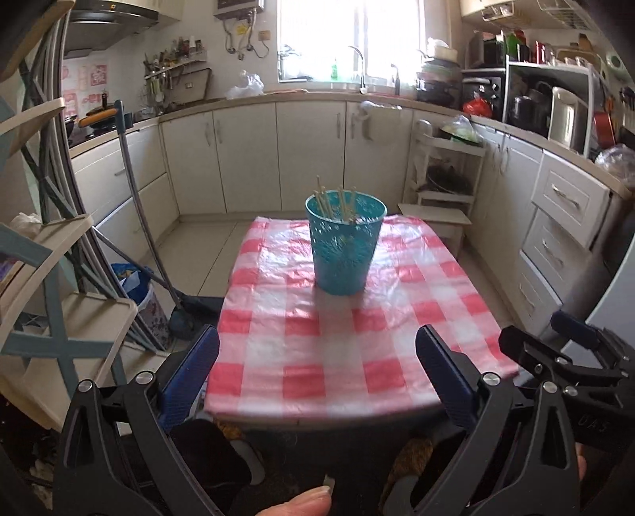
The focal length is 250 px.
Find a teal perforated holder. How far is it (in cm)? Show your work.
Position in the image: (344, 246)
Endpoints: (311, 246), (376, 243)
Span in pixels = sqrt((376 - 311)^2 + (246 - 243)^2) = 65 px
Physical span: about 10.8 cm
Distance = focal length * physical span / span in pixels = 250 * 10.8 / 65 = 41.5 cm
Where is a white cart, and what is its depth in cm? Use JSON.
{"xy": [452, 145], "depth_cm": 95.6}
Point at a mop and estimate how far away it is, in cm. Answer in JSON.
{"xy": [135, 191], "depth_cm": 46.7}
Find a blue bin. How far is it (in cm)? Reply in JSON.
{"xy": [135, 282], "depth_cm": 57.3}
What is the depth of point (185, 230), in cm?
148.8
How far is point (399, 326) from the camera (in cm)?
39.0
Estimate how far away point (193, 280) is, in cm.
111.5
